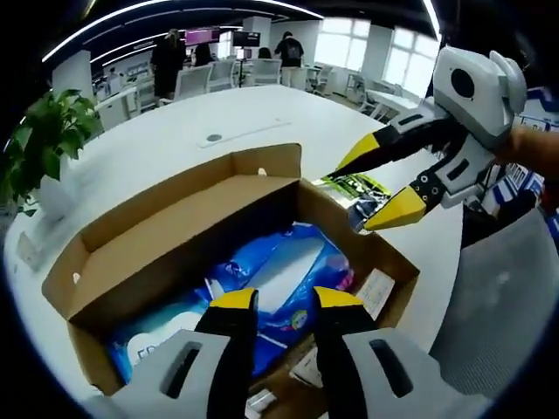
Operator: If you stretched a string from the open shoe box at <153, 253> straight to the white table at <175, 131>, how long would it be (centimeters)? A rough figure will do. Format: JSON
Robot: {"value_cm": 48}
Operator: Next, the distance between the small green-and-black packet at <360, 188> and the spot at pixel <275, 126>. (in centimeters) A rough figure will do. Format: JSON
Robot: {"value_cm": 31}
Operator: Compute the norm of the vector from the white paper slip at <377, 291> to the blue-and-white soft pack at <288, 266>. (in centimeters) A rough figure will do. Format: JSON
Robot: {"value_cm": 8}
Operator: Find the distance between the small green-and-black packet at <360, 188> and the camera. (in centimeters) A rough figure will do. Format: JSON
Robot: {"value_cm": 33}
Operator: Which sits further from the lens, the blue-and-white soft pack at <288, 266> or the white table at <175, 131>? Format: JSON
Robot: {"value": "white table"}
